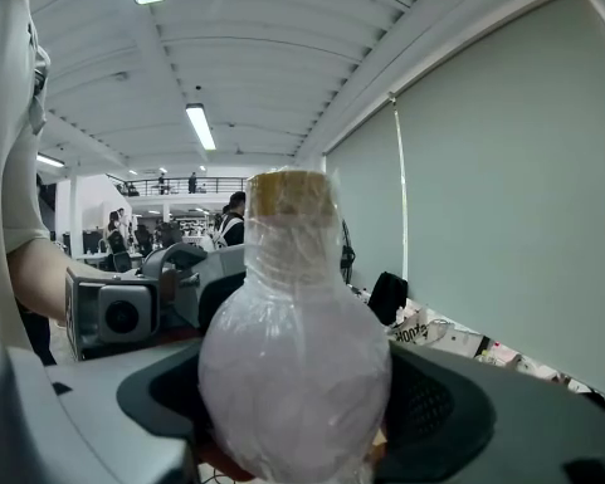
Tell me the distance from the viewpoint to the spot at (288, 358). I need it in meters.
0.066 meters

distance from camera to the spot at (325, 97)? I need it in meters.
2.196 meters

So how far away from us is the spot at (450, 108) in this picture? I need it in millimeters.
1052 millimeters

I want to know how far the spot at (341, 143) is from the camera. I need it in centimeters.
276.2 centimeters

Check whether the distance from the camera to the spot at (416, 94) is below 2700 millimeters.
Yes

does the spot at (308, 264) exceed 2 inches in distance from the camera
Yes

